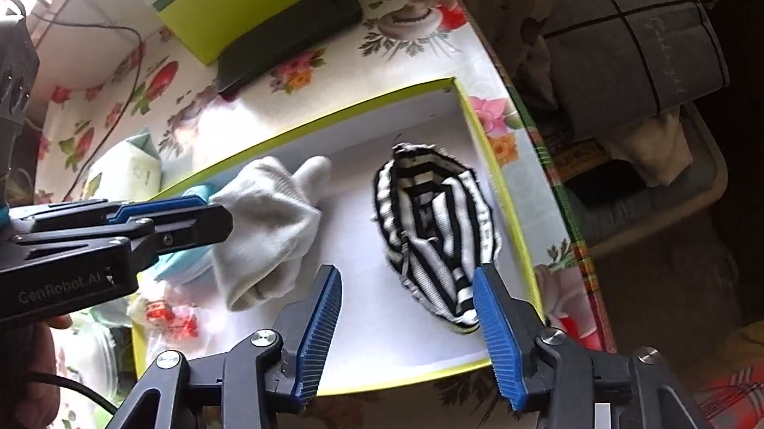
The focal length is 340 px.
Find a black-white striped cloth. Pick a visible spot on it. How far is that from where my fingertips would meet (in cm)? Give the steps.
Where the fingertips would meet: at (407, 278), depth: about 12.9 cm
Black-white striped cloth: at (434, 215), depth: about 15.5 cm
Forward = object depth - fingertip depth = 15.5 - 12.9 = 2.6 cm
Right of the fingertips: about 1.2 cm
Down from the fingertips: about -2.3 cm
Straight-line distance = sqrt(forward^2 + right^2 + down^2) = sqrt(2.6^2 + 1.2^2 + (-2.3)^2) = 3.7 cm
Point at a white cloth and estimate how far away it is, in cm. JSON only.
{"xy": [276, 220], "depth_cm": 17.1}
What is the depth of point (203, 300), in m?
0.205
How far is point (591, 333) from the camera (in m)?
0.141
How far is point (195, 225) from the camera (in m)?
0.129
